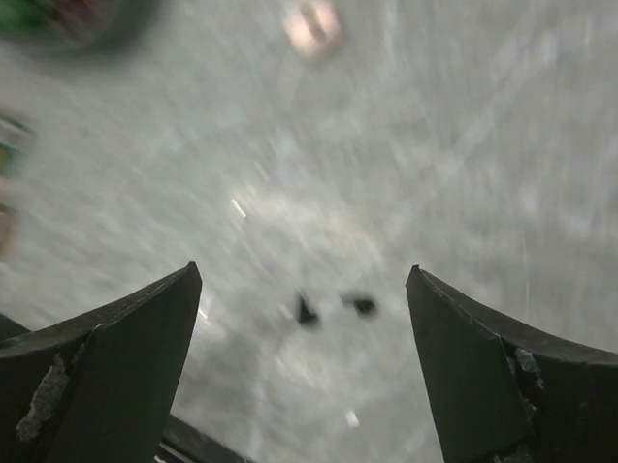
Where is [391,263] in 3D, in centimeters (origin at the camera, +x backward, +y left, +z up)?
(-33.6, -7.3, -2.9)

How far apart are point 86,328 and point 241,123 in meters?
0.352

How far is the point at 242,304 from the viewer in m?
0.371

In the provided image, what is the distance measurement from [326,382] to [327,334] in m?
0.040

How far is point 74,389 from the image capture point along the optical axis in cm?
7.4

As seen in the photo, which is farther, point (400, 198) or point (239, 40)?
point (239, 40)

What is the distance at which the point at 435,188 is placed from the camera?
33.6cm

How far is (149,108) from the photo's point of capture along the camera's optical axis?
1.483 feet

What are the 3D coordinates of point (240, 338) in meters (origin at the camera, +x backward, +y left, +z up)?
(-0.364, 0.065, -0.102)

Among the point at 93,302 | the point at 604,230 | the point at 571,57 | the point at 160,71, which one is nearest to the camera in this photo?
the point at 604,230

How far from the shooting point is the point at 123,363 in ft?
0.304

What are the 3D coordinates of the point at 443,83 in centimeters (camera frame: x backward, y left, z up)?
(-35.2, -12.6, 13.8)

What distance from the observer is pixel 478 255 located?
1.035 feet

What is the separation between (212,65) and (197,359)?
12.69 inches

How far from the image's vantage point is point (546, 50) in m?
0.329

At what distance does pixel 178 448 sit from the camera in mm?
367

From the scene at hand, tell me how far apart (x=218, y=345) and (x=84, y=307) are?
0.174 m

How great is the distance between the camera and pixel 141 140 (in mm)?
446

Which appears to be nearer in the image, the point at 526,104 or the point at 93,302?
the point at 526,104

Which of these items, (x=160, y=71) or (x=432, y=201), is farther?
(x=160, y=71)

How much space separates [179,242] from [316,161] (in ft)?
0.550

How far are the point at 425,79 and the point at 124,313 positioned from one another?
13.63 inches

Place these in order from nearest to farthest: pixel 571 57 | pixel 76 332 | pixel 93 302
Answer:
pixel 76 332 → pixel 571 57 → pixel 93 302
